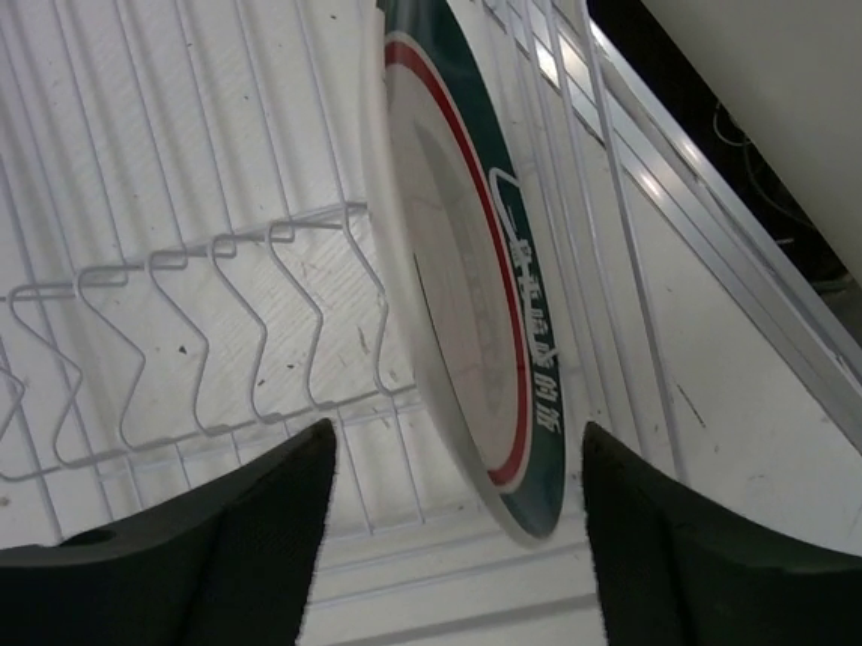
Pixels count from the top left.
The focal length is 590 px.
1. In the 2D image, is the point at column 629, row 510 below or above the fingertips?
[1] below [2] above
[1] below
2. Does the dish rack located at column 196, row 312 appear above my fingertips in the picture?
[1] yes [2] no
[1] yes
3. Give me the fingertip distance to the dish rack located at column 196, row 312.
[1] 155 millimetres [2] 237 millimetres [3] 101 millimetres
[2] 237 millimetres
